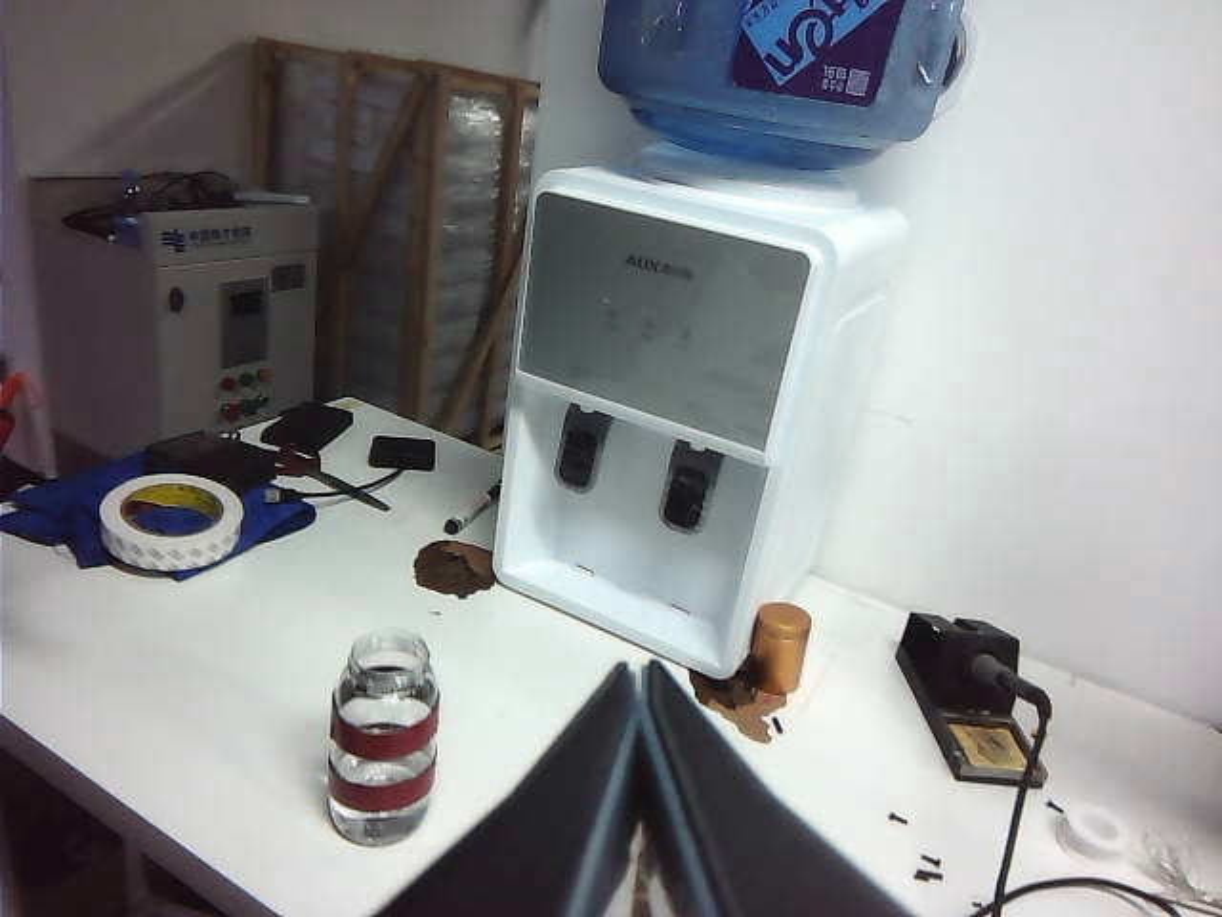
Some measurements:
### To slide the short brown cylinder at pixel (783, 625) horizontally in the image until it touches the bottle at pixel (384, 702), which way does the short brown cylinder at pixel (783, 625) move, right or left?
Left

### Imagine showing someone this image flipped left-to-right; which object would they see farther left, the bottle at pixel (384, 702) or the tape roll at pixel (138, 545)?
The bottle

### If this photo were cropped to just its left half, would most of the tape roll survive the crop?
Yes

